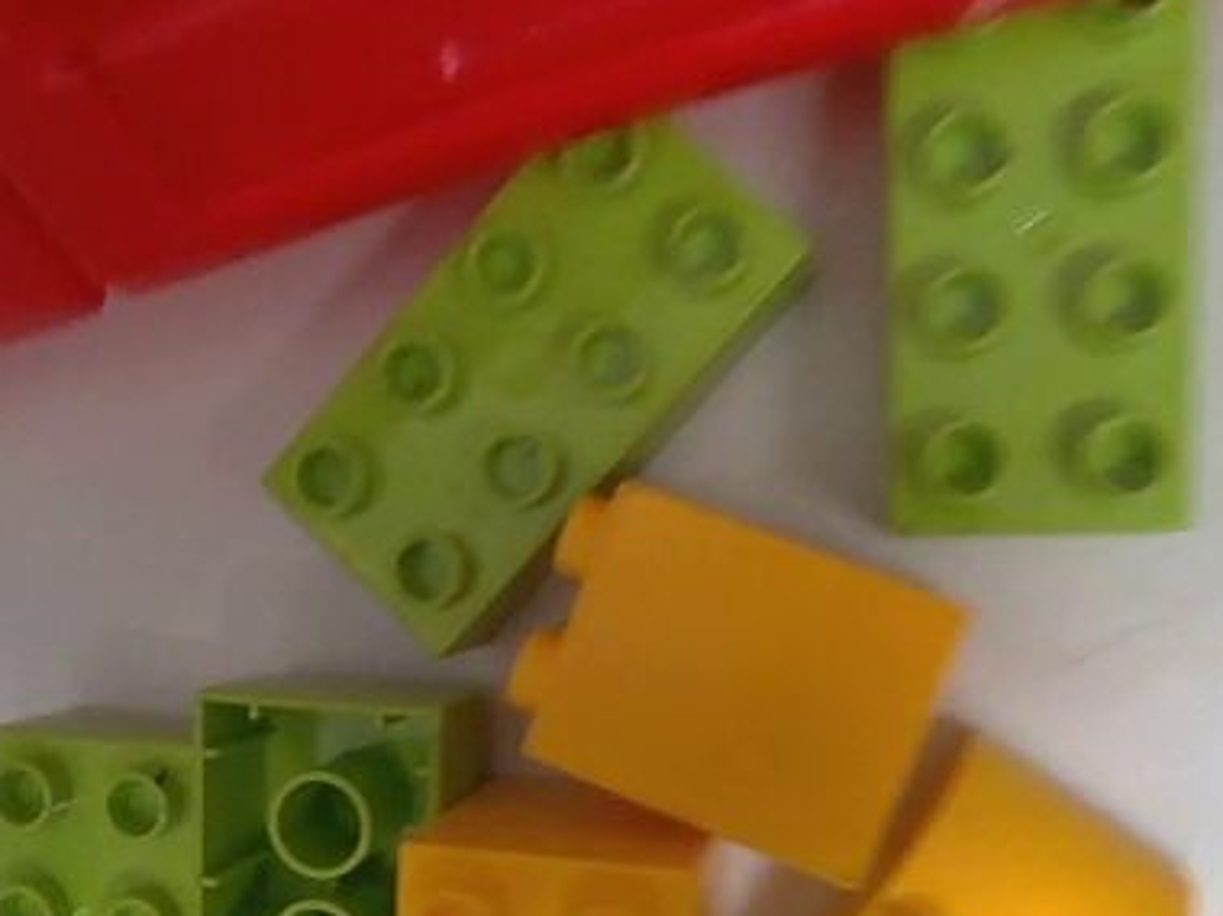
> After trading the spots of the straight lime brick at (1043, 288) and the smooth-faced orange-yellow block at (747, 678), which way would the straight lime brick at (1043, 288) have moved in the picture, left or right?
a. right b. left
b
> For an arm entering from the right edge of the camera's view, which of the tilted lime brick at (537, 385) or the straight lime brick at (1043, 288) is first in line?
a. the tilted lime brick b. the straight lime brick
b
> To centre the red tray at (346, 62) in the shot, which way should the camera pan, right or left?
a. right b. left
b
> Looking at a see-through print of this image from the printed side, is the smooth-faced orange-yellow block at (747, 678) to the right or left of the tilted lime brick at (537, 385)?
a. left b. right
b
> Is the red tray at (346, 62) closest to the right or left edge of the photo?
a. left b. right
a
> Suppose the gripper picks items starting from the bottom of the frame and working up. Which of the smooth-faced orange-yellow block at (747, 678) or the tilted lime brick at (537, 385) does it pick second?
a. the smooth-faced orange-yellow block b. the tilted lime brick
b
